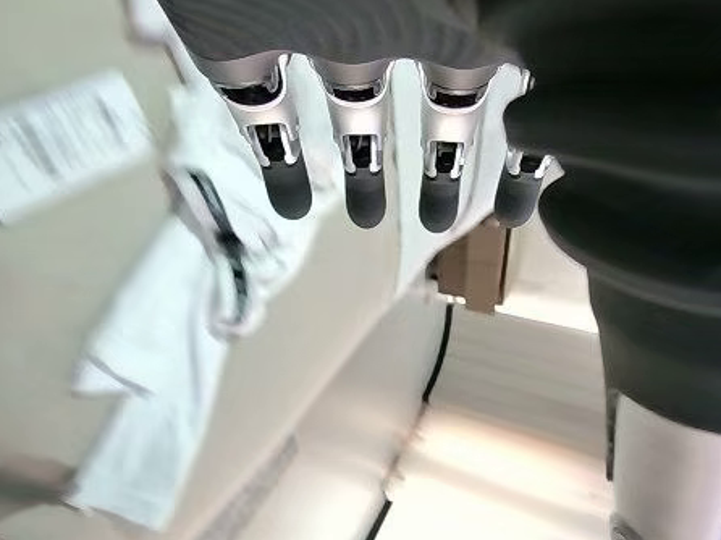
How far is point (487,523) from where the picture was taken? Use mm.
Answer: 2260 mm from the camera.
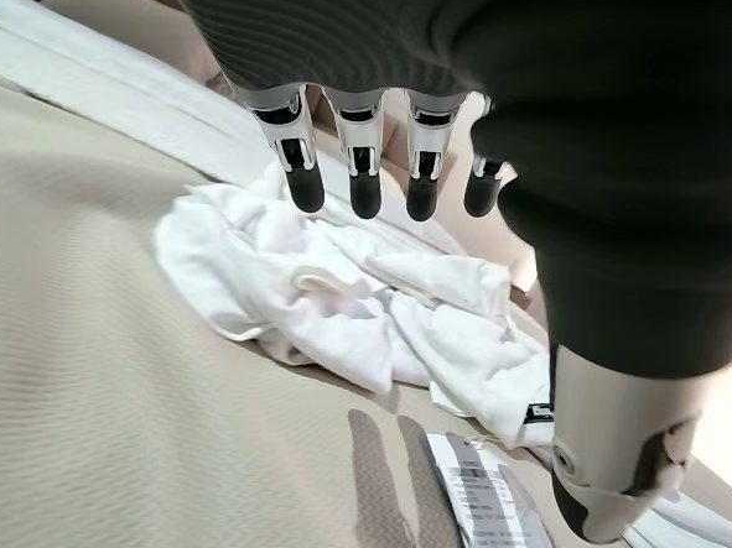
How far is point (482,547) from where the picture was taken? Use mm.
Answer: 124 mm from the camera.
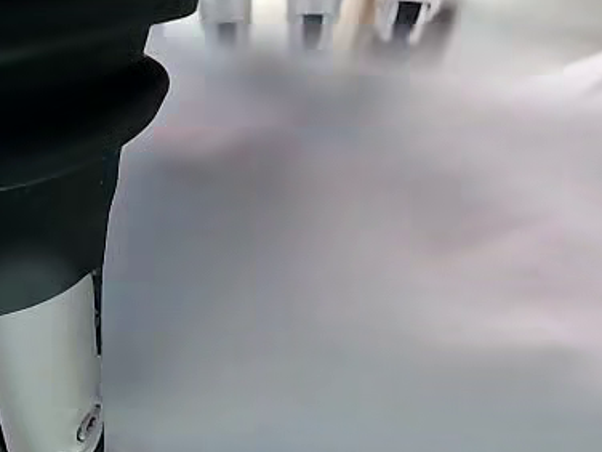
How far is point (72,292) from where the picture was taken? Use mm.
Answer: 75 mm from the camera.
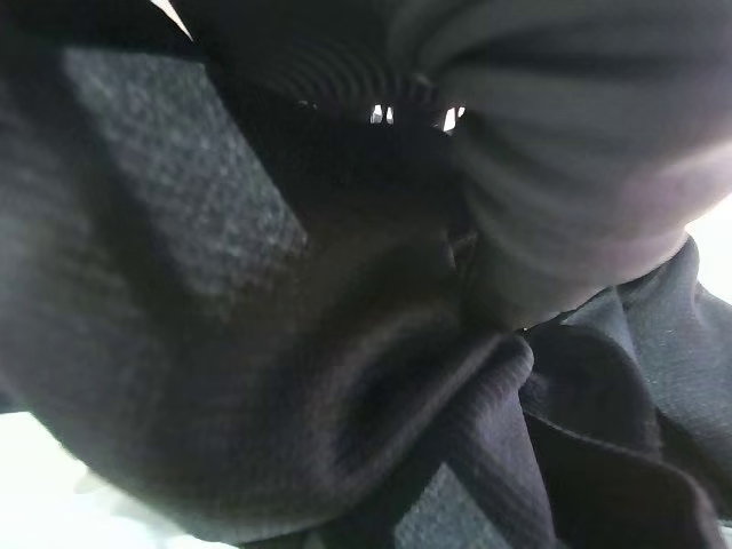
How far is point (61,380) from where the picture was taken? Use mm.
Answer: 60 mm from the camera.
